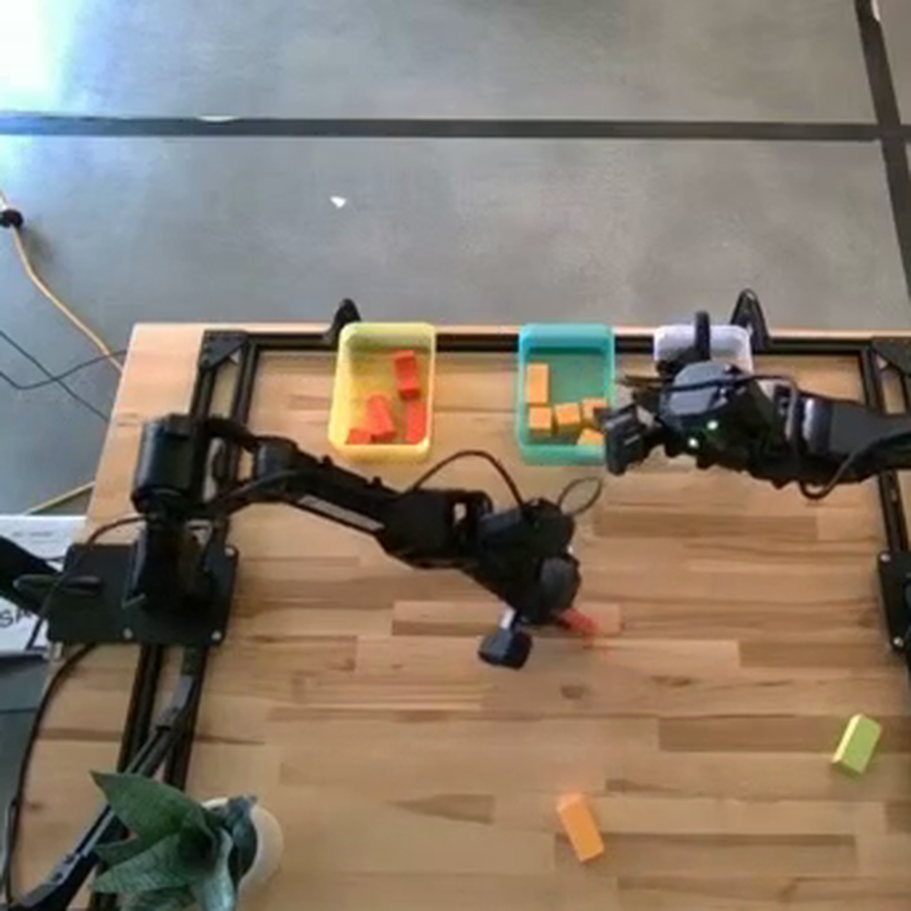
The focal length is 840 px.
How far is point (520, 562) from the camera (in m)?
0.93
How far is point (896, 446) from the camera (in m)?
0.72
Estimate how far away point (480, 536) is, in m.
0.86
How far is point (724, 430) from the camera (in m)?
0.75
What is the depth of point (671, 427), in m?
0.85
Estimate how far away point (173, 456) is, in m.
0.70
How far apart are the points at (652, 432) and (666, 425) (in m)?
0.02
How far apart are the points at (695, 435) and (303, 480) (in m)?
0.37
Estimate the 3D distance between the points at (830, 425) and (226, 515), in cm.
53.2
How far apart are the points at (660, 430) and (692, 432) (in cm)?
4.0
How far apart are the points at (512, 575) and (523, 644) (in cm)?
7.8
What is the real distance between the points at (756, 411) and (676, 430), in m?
0.12
